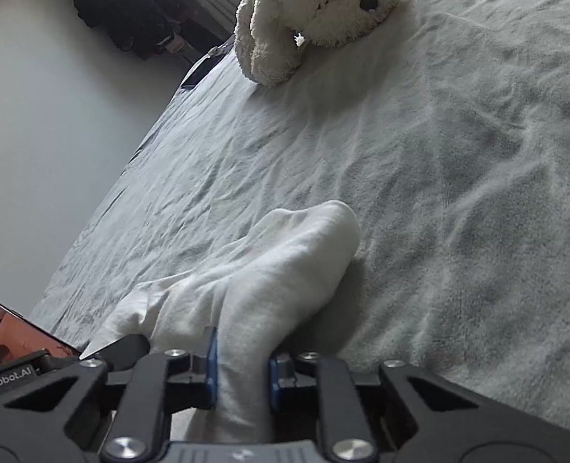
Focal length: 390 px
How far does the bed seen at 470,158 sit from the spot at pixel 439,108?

4.8 cm

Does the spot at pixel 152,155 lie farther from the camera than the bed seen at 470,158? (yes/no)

Yes

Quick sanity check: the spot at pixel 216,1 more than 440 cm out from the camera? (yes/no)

No

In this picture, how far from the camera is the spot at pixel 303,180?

23.6 cm

